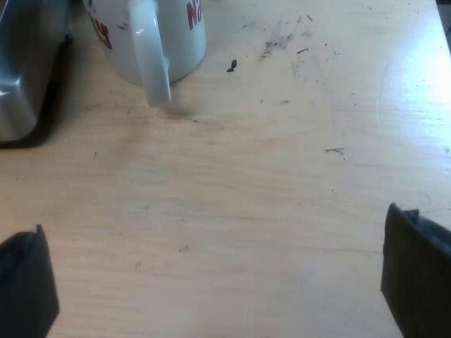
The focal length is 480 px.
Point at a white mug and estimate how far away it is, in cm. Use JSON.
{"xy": [143, 5], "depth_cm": 29.4}
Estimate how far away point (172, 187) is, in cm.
31.7
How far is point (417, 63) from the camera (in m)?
0.356
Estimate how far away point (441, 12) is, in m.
0.383
